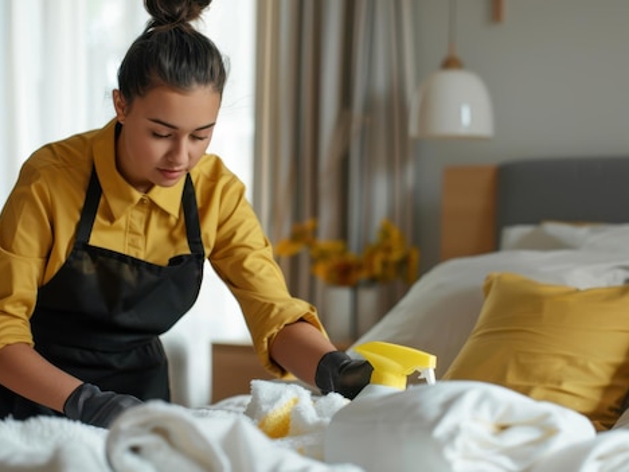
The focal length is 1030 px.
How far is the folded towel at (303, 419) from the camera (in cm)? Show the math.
Opposite edges: (251, 382), (330, 421)
True size ~ 12.0 cm
Apparent size = sqrt((330 - 251)**2 + (421 - 382)**2) = 88 px
Depth = focal length * true size / apparent size = 1030 * 12.0 / 88 = 140.5 cm
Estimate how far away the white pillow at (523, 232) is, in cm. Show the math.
Opposite edges: (499, 248), (567, 247)
True size ~ 19.9 cm
Apparent size = sqrt((567 - 499)**2 + (248 - 247)**2) = 68 px
Depth = focal length * true size / apparent size = 1030 * 19.9 / 68 = 301.4 cm
